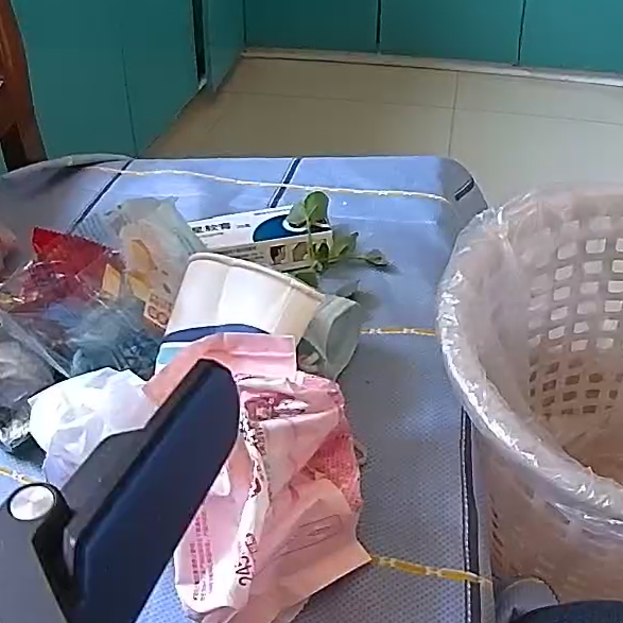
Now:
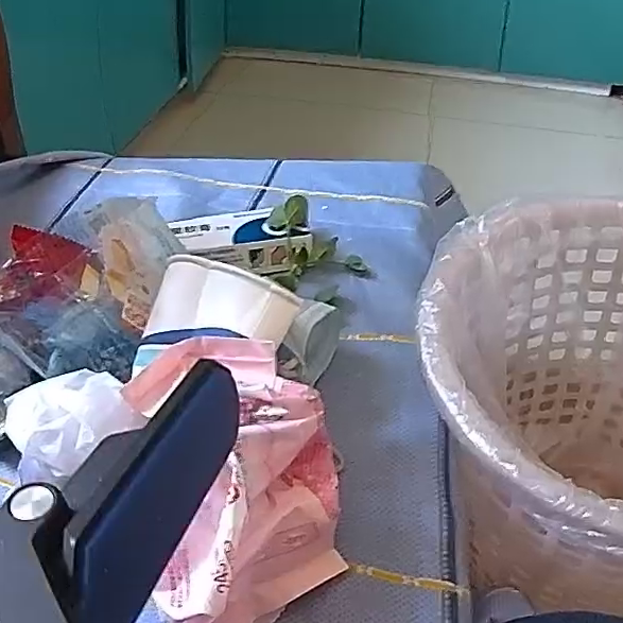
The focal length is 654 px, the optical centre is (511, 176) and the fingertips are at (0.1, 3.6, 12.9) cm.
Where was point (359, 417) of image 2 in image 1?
[381, 410]
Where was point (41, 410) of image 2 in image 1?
[64, 409]
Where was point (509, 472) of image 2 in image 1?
[530, 463]
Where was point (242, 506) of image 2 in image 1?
[264, 499]
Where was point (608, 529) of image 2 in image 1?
out of view
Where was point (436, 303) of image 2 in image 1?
[457, 295]
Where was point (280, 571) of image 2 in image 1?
[304, 563]
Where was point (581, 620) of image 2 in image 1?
[604, 609]
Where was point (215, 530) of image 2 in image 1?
[237, 523]
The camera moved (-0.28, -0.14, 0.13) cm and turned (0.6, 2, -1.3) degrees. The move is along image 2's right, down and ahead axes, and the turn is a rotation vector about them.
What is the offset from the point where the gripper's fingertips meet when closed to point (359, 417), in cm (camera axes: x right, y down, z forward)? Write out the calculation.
Same point in image 1: (381, 410)
Lens distortion: too large to triangulate
Estimated depth ≈ 32.2 cm
Right of the camera ≈ -8.0 cm
Down from the camera ≈ 12.7 cm
Offset = (right, down, depth) − fingertips = (-8.0, 12.7, 32.2) − (0.1, 3.6, 12.9) = (-8.1, 9.1, 19.3) cm
Between the fingers? no
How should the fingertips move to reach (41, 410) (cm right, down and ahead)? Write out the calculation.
Same point in image 1: (64, 409)
Lens distortion: too large to triangulate
Estimated depth ≈ 21.1 cm
Right of the camera ≈ -19.9 cm
Down from the camera ≈ 9.9 cm
Offset = (right, down, depth) − fingertips = (-19.9, 9.9, 21.1) − (0.1, 3.6, 12.9) = (-20.0, 6.3, 8.2) cm
Between the fingers? no
